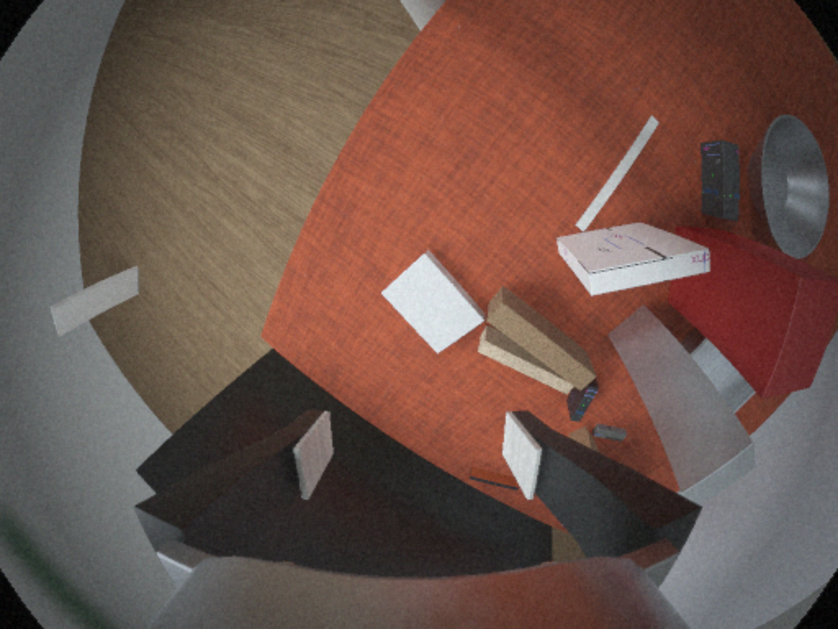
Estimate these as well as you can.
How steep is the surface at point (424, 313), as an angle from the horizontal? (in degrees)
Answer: 0°
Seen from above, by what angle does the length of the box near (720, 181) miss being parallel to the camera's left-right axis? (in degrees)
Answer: 84°
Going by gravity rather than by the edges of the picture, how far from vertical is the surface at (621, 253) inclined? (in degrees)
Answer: 0°
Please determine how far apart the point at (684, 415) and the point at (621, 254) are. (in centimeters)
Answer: 13.9 centimeters
